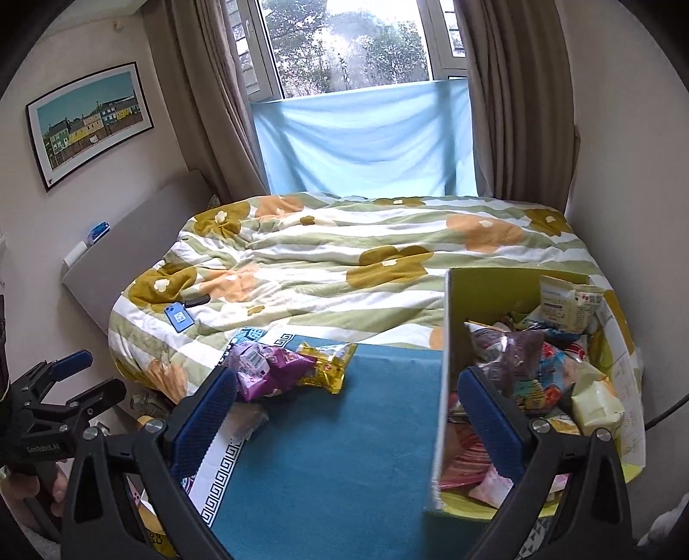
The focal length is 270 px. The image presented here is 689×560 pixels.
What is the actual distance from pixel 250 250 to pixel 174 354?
541 millimetres

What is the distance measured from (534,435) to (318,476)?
0.313 meters

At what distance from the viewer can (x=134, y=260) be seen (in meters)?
0.957

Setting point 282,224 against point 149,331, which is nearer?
point 149,331

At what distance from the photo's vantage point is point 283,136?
1.295 m

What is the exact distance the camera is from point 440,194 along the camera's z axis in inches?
53.70

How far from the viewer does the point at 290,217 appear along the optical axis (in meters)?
1.137

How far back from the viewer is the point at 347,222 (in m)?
1.053

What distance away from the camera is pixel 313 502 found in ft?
0.849

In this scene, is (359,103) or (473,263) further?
(359,103)

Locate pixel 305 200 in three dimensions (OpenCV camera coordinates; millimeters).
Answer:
(-198, -466, 1255)

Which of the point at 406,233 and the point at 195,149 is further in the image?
the point at 195,149

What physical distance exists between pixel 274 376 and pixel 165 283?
2.754 feet

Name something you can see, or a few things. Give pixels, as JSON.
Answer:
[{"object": "green cardboard box", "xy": [444, 388]}]

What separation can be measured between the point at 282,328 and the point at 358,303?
23.0 centimetres

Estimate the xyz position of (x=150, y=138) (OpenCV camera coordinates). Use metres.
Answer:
(-1.171, -0.935, 1.050)

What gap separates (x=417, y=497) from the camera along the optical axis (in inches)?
9.45

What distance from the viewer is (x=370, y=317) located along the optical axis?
2.253 ft
